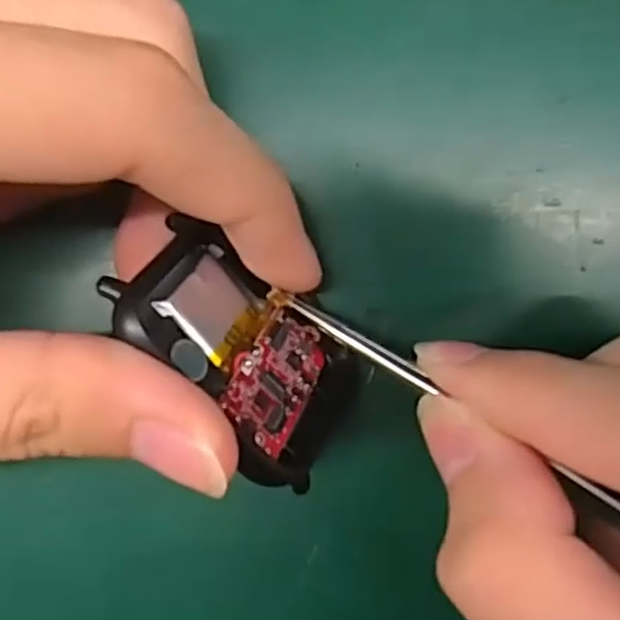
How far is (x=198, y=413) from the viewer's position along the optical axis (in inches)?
4.22

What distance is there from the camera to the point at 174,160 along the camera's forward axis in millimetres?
102

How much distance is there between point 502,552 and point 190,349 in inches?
2.24

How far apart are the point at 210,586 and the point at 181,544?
0.011 meters

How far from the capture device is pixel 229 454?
110 mm

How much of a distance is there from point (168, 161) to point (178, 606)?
0.309 ft

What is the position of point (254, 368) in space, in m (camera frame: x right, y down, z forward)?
(-0.010, 0.010, 0.127)

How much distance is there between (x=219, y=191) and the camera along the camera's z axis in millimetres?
108

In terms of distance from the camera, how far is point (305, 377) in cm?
13.6

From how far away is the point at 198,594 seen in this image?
0.148 m

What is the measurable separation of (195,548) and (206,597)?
0.010 metres

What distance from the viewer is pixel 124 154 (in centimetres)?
9.7

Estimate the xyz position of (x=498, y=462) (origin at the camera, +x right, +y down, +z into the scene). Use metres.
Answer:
(0.029, 0.024, 0.111)

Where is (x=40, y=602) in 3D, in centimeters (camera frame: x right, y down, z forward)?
(-5.5, 6.0, 14.8)

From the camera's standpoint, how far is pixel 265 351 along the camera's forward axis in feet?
0.430

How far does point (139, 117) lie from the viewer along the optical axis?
95mm
